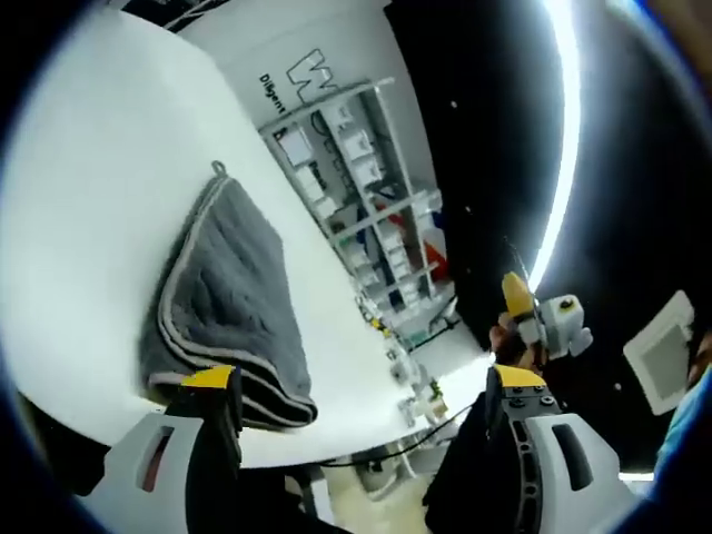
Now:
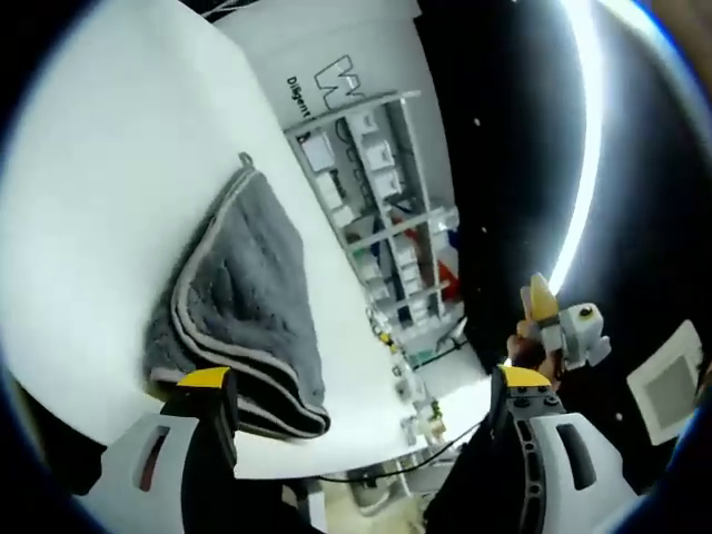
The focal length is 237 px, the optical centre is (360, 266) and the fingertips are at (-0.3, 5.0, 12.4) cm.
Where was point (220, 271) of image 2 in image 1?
[197, 283]
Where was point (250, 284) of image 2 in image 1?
[227, 291]
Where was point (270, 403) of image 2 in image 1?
[258, 396]
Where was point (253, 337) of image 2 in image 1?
[233, 339]
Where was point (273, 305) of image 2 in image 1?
[250, 308]
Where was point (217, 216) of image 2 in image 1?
[192, 231]
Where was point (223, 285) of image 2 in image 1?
[201, 295]
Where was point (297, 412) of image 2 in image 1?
[283, 403]
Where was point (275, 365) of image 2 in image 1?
[256, 362]
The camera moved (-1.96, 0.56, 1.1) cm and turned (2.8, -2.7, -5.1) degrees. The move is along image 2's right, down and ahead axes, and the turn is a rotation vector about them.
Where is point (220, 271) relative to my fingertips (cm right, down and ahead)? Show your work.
In image 1: (197, 283)
Lens distortion: too large to triangulate
Depth by eye: about 13.4 cm
Right of the camera: about -9.1 cm
Down from the camera: about 0.3 cm
Offset = (right, down, depth) - fingertips = (-9.1, 0.3, 13.4) - (-0.3, 5.0, 12.4) = (-8.8, -4.7, 1.0) cm
Would the fingertips close on that exact spot? no
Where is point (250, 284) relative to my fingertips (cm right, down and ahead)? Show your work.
In image 1: (227, 291)
Lens distortion: too large to triangulate
Depth by eye: about 15.6 cm
Right of the camera: about -7.8 cm
Down from the camera: about 1.3 cm
Offset = (right, down, depth) - fingertips = (-7.8, 1.3, 15.6) - (-0.3, 5.0, 12.4) = (-7.5, -3.7, 3.2) cm
Would the fingertips close on that exact spot? no
